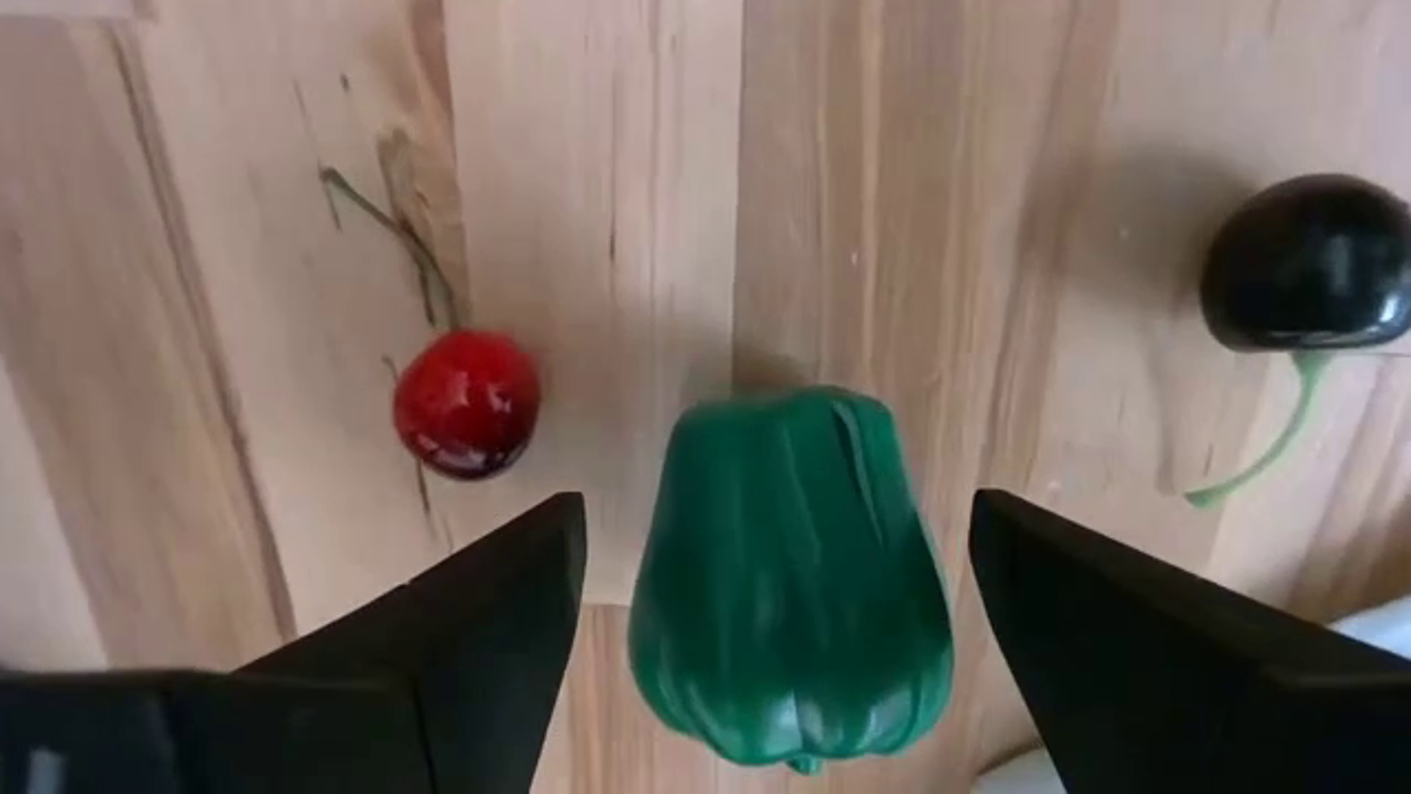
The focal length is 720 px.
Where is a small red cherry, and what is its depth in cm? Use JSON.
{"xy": [470, 402], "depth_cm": 10.8}
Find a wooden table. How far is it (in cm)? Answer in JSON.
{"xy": [263, 263], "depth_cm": 12.1}
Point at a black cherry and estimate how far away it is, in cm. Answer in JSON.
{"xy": [1306, 261], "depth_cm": 9.4}
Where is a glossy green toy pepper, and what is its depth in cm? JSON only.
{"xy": [788, 578], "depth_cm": 8.9}
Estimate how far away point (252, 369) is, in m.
0.13
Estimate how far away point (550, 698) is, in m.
0.09
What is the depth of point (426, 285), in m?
0.12
